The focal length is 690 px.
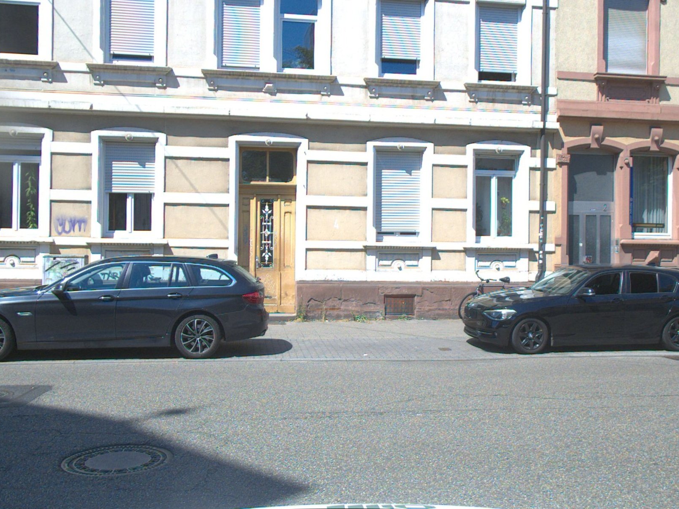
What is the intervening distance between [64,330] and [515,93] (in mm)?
11159

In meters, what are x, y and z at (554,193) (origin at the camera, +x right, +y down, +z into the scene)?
(5.08, -1.38, 16.21)

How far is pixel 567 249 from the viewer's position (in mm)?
16231

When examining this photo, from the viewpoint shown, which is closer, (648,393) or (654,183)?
(648,393)

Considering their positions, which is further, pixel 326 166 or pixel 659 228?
pixel 659 228

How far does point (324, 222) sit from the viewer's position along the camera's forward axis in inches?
609

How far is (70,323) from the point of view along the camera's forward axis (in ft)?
32.9

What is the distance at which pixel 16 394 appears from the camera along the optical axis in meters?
7.49

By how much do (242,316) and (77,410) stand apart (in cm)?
400

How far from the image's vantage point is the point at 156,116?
14.9 meters

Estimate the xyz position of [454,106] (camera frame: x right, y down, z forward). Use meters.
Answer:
(2.66, -3.27, 15.86)

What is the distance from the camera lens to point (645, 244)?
54.2ft

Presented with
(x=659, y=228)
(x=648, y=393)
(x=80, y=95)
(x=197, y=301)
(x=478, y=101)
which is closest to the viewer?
(x=648, y=393)

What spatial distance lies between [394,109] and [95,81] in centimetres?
657

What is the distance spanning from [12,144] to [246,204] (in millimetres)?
5081

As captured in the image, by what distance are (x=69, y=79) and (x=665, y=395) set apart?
12844 mm

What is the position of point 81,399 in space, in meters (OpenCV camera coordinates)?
(-2.67, 1.43, 7.13)

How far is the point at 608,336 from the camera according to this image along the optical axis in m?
11.3

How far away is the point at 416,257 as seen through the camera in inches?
621

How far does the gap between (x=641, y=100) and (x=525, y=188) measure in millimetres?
3613

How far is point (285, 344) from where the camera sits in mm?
11901

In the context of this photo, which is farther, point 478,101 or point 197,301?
point 478,101

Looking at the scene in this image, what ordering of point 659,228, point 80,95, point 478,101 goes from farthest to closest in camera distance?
point 659,228
point 478,101
point 80,95
